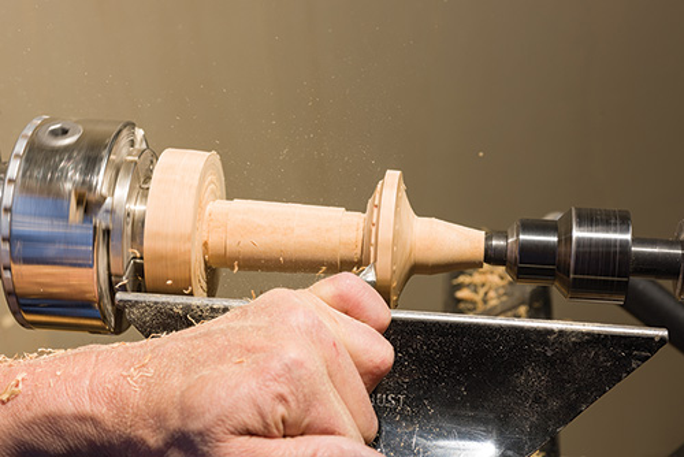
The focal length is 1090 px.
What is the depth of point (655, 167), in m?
0.721
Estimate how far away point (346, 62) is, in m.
0.654
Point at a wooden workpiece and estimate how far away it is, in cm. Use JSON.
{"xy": [286, 231], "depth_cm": 48.4}
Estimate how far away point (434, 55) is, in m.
0.666
